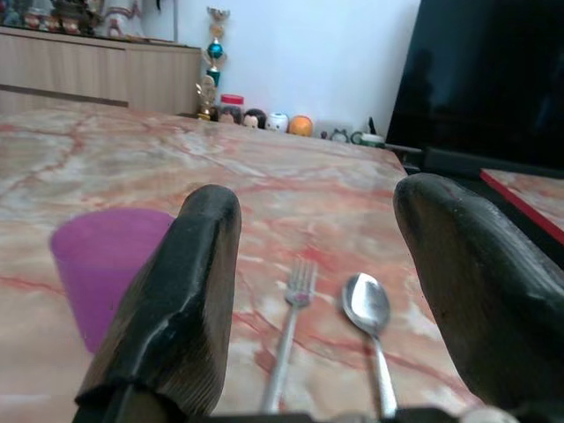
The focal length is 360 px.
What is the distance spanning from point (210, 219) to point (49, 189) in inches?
18.01

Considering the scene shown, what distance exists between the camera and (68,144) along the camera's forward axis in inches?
24.02

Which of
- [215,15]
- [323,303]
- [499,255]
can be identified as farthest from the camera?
[215,15]

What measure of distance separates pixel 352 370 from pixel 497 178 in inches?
28.58

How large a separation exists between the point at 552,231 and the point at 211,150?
59.9cm

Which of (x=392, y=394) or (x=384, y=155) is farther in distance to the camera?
(x=384, y=155)

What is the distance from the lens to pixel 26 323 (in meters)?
0.241

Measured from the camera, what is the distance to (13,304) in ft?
0.842

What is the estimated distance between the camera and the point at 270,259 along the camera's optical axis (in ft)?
1.163

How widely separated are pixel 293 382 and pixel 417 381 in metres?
0.085

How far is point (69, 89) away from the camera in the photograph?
3.490ft

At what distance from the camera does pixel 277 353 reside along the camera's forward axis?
24.5 cm

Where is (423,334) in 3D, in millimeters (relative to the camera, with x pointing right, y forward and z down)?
(114, 282, 100)

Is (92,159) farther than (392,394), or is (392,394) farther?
(92,159)

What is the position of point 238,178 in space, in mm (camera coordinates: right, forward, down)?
(-66, 563, -48)

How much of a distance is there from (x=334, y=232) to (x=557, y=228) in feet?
1.266

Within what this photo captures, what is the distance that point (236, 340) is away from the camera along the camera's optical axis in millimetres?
251

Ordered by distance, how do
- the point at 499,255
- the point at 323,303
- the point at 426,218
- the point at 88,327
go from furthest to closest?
the point at 323,303, the point at 88,327, the point at 426,218, the point at 499,255

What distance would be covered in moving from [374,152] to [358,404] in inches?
27.88

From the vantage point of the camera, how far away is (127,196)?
448mm

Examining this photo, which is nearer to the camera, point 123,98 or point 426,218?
point 426,218

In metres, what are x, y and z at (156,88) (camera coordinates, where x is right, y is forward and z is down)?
(-0.409, 1.174, -0.397)

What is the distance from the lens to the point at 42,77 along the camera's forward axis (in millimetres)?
1061
